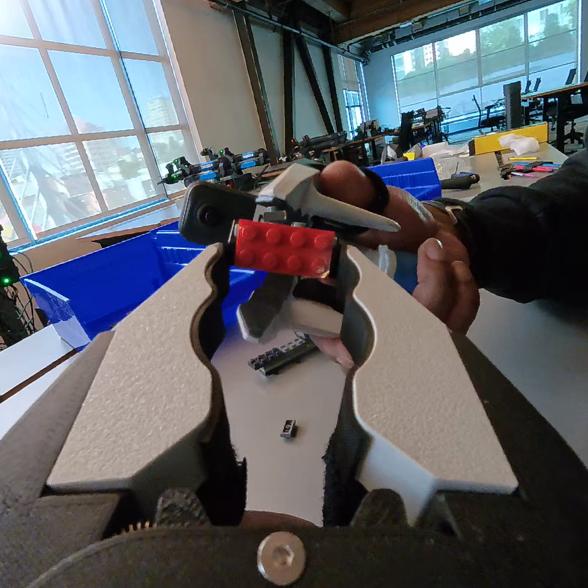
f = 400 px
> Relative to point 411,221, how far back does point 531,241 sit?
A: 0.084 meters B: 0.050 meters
B: 0.050 meters
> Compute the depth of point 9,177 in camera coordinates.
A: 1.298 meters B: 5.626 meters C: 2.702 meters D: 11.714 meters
C: 2.702 meters
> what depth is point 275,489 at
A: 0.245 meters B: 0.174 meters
A: 0.245 meters
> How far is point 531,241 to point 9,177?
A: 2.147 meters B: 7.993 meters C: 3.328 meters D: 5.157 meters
C: 3.328 meters
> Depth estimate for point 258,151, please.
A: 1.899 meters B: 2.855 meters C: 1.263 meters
B: 2.855 meters
